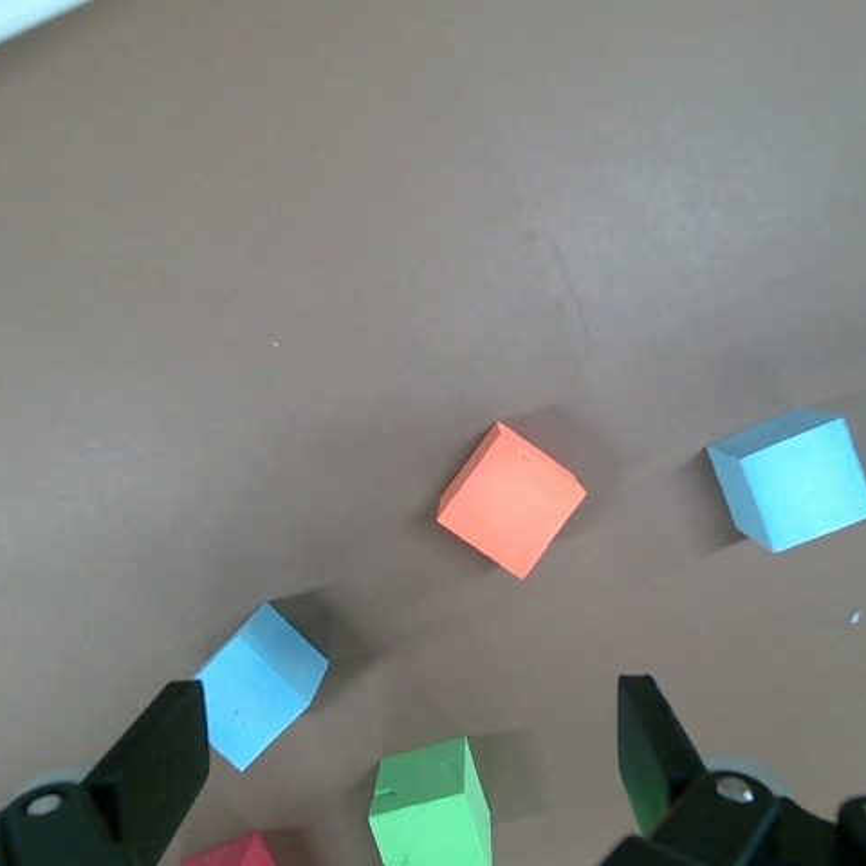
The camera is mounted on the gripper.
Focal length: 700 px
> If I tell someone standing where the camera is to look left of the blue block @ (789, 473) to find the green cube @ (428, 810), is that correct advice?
yes
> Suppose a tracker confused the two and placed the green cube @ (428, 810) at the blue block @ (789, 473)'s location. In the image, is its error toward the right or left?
right
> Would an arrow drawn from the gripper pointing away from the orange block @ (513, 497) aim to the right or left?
left
